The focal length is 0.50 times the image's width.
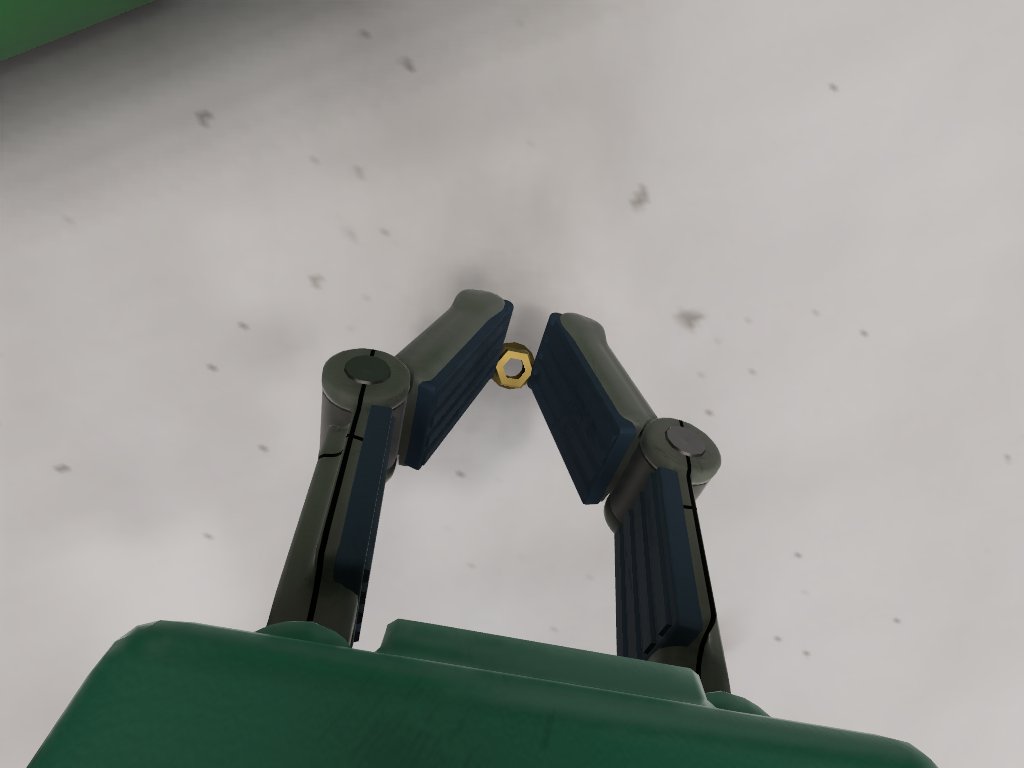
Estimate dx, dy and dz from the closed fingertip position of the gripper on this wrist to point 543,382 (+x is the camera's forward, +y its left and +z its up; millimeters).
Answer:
(2, -6, -5)

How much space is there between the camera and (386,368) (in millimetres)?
92

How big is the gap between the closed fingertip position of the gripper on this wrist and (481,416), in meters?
0.057

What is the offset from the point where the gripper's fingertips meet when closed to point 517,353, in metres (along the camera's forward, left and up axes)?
(0.008, 0.001, 0.003)

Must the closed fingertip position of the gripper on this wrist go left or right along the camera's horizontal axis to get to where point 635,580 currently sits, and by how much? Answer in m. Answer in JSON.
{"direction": "right", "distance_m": 0.018}

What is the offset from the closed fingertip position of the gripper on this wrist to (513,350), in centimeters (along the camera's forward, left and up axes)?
(0.8, 0.2, 0.3)

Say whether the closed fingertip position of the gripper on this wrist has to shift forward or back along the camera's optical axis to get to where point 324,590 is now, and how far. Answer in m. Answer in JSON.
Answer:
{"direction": "back", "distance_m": 0.062}

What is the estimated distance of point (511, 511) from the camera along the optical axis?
0.187 meters

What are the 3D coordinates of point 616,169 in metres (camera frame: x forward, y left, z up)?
(0.169, -0.034, 0.069)

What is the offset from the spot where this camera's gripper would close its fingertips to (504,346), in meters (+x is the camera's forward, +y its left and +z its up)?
(0.012, 0.004, 0.005)

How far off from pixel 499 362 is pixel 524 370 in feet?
0.033

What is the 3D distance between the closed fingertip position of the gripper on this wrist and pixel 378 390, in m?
0.047

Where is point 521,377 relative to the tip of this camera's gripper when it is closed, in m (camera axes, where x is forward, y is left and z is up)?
(0.009, -0.001, -0.004)

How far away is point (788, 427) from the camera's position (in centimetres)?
18.9

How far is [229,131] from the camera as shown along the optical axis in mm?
159

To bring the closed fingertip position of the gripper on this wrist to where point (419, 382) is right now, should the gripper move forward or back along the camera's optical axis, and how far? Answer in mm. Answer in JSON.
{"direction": "back", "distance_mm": 33}

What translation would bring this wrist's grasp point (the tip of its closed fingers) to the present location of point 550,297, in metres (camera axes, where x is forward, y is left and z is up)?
(0.048, -0.011, 0.023)

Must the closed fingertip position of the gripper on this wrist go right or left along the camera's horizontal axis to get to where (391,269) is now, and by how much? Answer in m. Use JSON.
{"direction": "left", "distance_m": 0.041}

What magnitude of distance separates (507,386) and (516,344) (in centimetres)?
1.2
